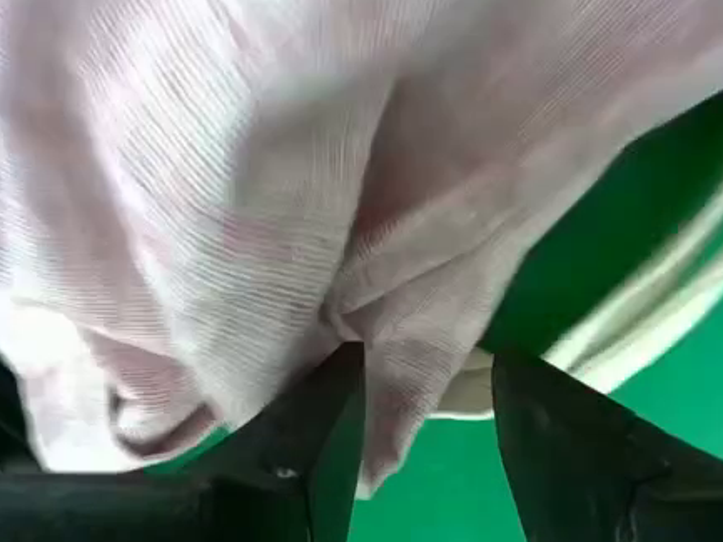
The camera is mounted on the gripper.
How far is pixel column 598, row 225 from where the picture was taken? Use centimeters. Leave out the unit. 14.2
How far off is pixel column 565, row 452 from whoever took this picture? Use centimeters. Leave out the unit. 7.1
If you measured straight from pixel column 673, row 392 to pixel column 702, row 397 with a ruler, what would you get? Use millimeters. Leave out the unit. 8
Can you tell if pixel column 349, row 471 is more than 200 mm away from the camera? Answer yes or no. No.
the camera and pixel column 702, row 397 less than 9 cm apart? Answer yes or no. No.
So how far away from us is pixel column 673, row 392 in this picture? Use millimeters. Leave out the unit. 156
